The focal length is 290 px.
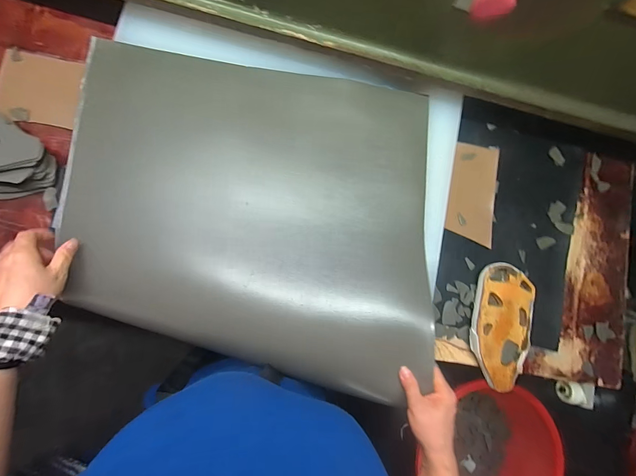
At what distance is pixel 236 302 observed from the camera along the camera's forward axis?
43.0cm

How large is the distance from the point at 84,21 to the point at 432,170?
655 mm

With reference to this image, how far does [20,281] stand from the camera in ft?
1.107

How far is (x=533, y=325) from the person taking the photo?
1.734 ft

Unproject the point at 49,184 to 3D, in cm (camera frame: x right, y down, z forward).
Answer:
(-42.1, -8.5, 45.7)

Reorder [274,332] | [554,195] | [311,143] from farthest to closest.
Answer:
[554,195]
[311,143]
[274,332]

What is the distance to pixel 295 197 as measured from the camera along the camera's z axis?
474 millimetres

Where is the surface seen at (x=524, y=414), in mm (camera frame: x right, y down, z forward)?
(557, 477, 788)

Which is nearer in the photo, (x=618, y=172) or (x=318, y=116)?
(x=318, y=116)

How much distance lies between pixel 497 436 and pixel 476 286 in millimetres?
590

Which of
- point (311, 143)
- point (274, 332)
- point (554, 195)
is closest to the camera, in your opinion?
point (274, 332)

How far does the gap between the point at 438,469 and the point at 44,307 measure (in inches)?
20.43

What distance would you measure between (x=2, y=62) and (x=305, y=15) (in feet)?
1.631

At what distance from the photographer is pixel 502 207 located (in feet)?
1.842

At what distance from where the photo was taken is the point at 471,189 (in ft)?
1.811

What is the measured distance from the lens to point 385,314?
1.432ft

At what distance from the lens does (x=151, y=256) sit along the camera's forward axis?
443 mm

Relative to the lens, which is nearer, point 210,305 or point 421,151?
point 210,305

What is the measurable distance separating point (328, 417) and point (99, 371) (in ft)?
4.403

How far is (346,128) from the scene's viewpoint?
50.1cm

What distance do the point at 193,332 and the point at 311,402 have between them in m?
0.216

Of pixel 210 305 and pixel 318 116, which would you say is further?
pixel 318 116

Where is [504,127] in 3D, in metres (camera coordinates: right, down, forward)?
(0.364, -0.216, 0.568)
